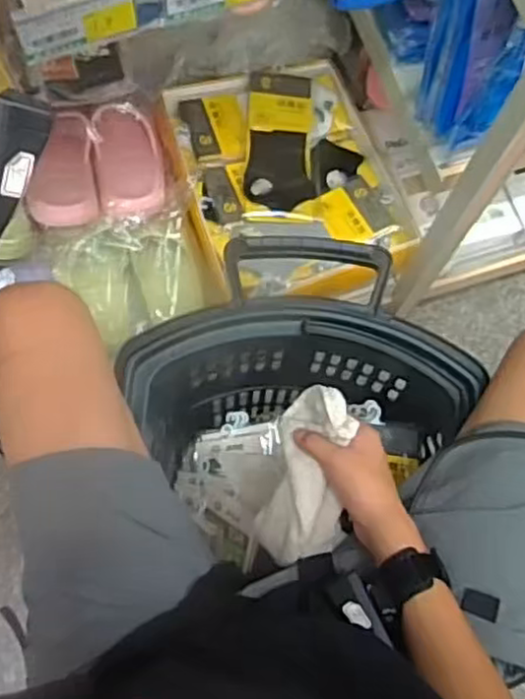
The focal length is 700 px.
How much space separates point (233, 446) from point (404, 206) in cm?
42.3

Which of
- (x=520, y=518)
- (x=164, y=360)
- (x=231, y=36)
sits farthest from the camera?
(x=231, y=36)

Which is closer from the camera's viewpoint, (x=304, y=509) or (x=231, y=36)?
(x=304, y=509)

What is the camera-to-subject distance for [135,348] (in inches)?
27.68

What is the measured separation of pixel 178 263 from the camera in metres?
0.972

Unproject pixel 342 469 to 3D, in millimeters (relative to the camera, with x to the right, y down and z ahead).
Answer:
(68, 103, 601)

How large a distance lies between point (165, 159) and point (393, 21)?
387mm

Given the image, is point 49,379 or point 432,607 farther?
point 49,379

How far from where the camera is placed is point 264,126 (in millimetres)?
1020

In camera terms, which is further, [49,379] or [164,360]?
[164,360]

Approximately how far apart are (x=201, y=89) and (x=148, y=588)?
741mm

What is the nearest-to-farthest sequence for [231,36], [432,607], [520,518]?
[432,607] → [520,518] → [231,36]

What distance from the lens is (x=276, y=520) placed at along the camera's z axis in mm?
636

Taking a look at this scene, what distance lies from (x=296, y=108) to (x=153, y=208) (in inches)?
10.35

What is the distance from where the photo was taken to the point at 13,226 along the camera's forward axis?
927 millimetres

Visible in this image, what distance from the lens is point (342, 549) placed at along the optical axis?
63.8cm

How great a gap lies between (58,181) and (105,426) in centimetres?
49.9

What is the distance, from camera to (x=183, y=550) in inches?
23.50

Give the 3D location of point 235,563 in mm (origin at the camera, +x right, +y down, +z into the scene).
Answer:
(-29, 232, 748)

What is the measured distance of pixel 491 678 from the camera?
48.7 centimetres

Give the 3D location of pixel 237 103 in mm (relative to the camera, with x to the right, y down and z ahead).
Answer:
(-36, -351, 1030)

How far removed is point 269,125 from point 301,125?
0.158 feet

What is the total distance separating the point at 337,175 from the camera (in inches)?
39.87
